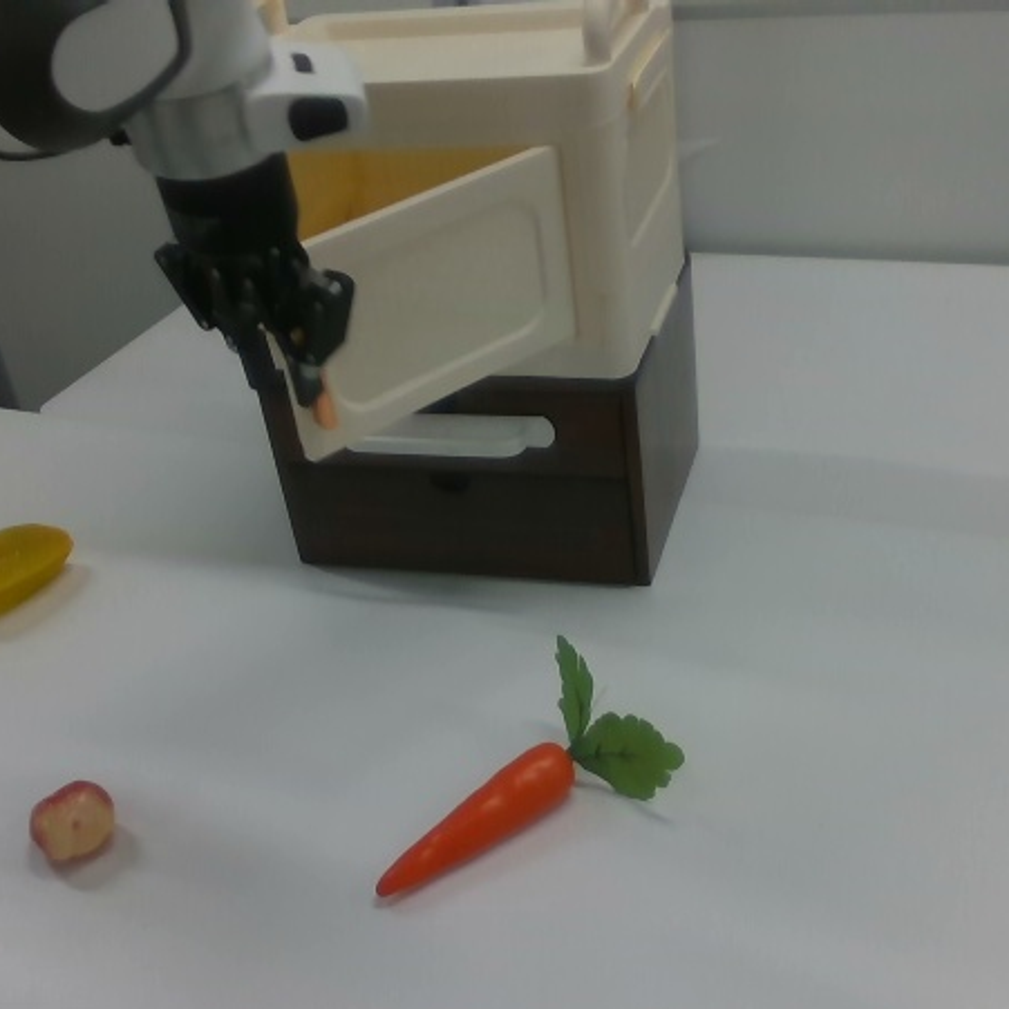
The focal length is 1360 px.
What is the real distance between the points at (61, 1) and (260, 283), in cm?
22.9
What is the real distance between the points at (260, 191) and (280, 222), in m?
0.03
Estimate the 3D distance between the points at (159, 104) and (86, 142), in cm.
6.6
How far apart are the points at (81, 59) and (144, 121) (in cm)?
10.1
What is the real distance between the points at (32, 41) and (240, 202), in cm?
17.0
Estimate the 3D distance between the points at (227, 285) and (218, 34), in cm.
17.1
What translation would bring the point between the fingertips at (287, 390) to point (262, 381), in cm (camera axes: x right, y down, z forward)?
-1.7, -0.6, 0.5
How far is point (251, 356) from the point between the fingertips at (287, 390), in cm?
3.2
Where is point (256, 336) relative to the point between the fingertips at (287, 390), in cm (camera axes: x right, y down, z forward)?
-1.8, -3.3, -1.5
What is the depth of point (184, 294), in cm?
86.0
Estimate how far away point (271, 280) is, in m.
0.81
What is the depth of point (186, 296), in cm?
86.0
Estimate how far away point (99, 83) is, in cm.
62.7
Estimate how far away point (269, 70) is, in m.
0.72
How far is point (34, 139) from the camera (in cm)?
63.5
